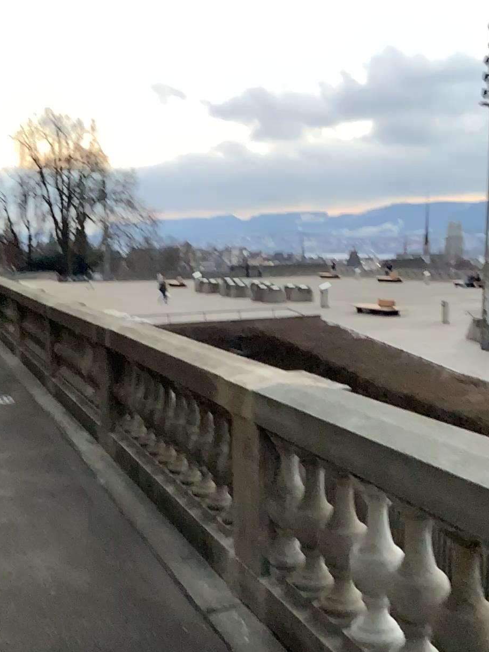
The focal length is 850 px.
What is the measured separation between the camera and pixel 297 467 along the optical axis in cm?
366

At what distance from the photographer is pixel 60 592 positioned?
413 centimetres

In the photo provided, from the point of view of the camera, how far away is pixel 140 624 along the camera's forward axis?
3.79 meters

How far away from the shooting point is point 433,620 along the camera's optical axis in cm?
268

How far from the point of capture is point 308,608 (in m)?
3.46

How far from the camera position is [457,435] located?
2.76 metres

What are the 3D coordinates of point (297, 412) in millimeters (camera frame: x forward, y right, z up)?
(3346, 207, -339)

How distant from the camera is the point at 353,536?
318 centimetres

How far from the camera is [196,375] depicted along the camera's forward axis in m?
4.49

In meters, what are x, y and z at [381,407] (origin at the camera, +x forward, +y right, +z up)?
(3.19, 0.51, -0.31)

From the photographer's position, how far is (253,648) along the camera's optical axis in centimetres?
356
